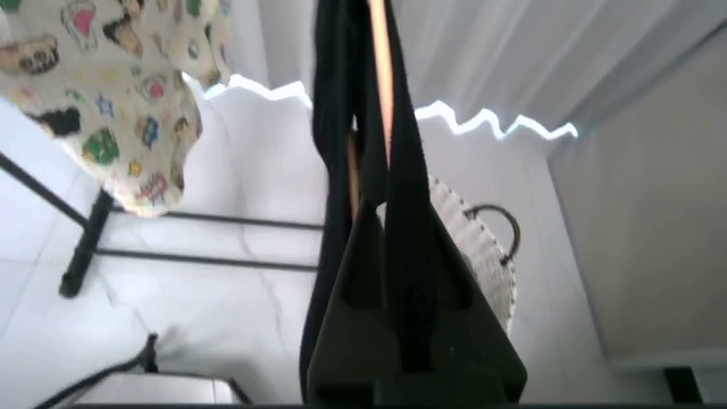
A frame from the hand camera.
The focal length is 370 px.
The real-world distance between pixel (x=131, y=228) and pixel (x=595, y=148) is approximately 1.67 meters.
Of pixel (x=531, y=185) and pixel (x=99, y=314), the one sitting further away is pixel (x=531, y=185).
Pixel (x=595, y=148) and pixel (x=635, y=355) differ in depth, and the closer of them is pixel (x=635, y=355).
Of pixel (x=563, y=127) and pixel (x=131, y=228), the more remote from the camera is pixel (x=563, y=127).
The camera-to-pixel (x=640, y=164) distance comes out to 1.20 meters.
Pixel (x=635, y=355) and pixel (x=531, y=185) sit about 0.67 meters from each other.
